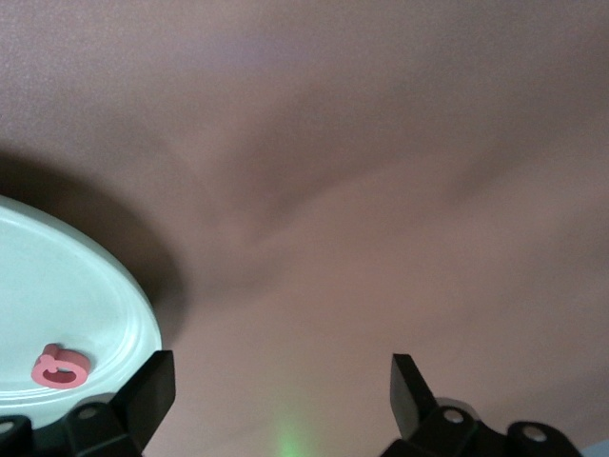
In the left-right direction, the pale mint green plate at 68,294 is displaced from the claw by 12.7cm left.
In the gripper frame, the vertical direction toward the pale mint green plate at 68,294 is up.
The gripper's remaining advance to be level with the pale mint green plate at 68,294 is 4.8cm.
